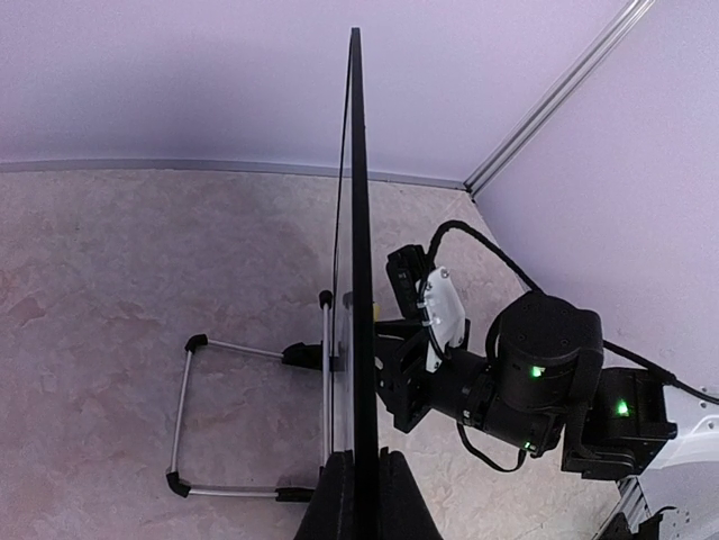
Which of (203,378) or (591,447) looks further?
(203,378)

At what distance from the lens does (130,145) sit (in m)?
0.461

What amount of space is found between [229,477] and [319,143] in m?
0.489

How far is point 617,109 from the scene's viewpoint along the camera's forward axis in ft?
1.952

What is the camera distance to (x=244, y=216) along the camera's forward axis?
49.3 cm

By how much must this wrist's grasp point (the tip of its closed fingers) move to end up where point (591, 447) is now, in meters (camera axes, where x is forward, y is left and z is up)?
(0.122, -0.153, -0.067)

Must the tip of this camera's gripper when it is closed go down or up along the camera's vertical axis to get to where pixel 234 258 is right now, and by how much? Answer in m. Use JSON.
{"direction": "up", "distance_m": 0.066}

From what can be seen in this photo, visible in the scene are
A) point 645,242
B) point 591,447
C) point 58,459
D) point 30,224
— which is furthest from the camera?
point 645,242

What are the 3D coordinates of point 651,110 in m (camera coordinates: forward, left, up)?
(0.540, -0.523, 0.288)

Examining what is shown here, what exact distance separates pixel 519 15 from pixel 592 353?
0.540 m

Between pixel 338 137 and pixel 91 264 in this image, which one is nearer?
pixel 91 264

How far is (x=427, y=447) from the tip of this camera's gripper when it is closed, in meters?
0.379

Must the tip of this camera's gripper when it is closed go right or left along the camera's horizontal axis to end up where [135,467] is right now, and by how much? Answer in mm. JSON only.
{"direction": "left", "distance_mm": 196}

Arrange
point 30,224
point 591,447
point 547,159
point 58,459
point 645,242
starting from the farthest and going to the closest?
point 547,159 → point 645,242 → point 30,224 → point 58,459 → point 591,447

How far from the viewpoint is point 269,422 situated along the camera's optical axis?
1.194ft

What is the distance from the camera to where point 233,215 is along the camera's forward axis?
486mm

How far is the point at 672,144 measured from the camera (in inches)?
20.42

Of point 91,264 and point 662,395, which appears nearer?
point 662,395

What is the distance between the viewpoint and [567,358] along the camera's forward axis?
0.212m

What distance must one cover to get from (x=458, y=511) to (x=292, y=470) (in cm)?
20.8

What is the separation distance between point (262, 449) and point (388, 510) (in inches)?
12.51

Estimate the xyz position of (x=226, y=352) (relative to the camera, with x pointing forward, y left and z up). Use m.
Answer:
(0.383, 0.137, -0.083)

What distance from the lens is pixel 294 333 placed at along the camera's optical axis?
0.436 m

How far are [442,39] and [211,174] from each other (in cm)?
38.1

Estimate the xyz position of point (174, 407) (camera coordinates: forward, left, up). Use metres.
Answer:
(0.325, 0.172, -0.126)

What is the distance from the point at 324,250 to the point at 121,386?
30.9 centimetres

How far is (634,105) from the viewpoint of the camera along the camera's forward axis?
56.5 centimetres
